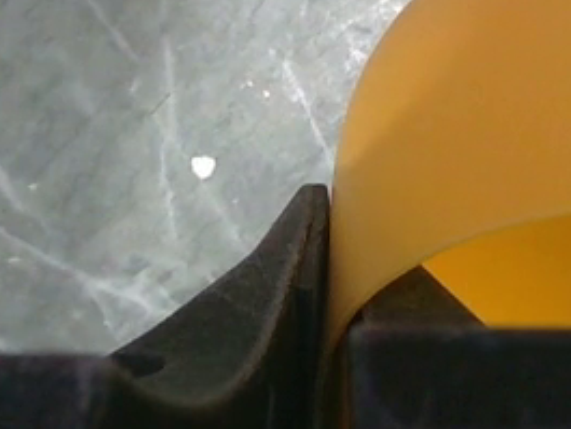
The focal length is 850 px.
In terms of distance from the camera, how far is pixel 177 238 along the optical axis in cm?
34.9

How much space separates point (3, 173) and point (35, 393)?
0.32m

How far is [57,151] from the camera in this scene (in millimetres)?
326

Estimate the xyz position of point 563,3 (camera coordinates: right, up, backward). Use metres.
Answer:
(0.039, 0.030, -0.114)

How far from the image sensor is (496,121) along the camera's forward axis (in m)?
0.10

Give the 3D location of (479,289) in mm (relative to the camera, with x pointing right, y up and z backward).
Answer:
(34, -13, -149)

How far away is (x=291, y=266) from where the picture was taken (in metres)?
0.11

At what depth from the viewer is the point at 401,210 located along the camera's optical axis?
0.10 meters

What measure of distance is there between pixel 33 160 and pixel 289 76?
0.11 metres

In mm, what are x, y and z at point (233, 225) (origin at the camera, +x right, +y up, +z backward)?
(-20, -3, -340)

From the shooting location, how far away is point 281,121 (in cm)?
30.2

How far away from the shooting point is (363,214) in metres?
0.11

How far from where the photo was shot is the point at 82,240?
357mm

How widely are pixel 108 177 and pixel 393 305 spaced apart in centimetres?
25.1

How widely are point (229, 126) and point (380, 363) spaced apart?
0.27 m

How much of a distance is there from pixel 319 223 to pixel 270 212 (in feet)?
0.67

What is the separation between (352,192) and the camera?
11.6cm
